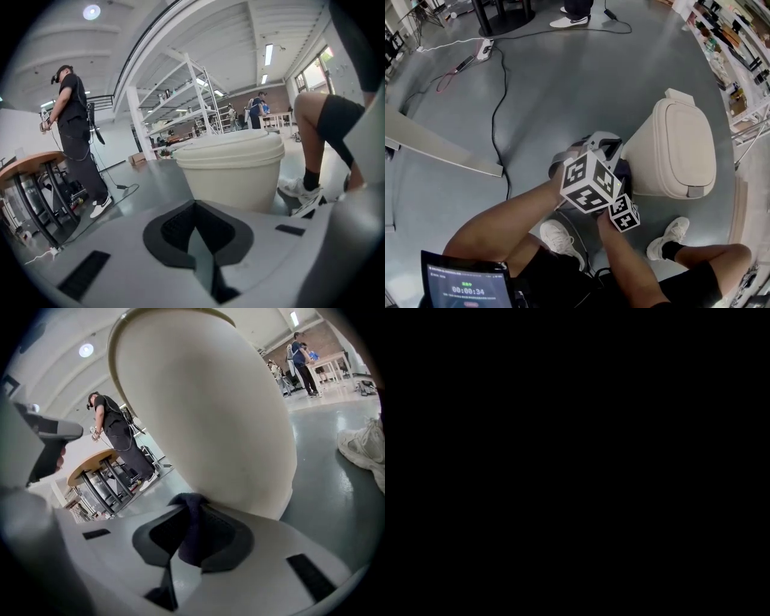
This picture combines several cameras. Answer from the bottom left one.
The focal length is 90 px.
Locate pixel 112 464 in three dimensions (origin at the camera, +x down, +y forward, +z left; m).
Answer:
(0.118, 1.490, 1.656)

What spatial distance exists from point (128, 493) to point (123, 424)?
1007 millimetres

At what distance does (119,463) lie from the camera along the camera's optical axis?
164.1 centimetres

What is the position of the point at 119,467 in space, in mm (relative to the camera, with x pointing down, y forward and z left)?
(182, 1567, 1541)

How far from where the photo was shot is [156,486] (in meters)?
0.948

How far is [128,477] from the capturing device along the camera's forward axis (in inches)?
64.41

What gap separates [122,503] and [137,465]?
0.741 m

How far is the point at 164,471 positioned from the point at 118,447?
0.776 meters

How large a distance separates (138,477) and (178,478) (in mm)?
1380

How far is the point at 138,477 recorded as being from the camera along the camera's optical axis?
66.43 inches

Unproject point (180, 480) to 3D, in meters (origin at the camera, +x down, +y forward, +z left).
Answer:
(0.176, 0.729, 0.106)

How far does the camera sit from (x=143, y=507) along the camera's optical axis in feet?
2.015

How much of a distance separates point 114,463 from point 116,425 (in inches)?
39.32

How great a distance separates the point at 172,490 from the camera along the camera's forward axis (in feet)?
2.060

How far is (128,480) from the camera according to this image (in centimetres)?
163.2

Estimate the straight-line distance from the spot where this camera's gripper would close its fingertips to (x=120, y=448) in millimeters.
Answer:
1253

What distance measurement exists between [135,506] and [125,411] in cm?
120.9

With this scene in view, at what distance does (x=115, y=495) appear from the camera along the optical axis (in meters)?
1.240

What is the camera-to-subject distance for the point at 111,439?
89.2 cm
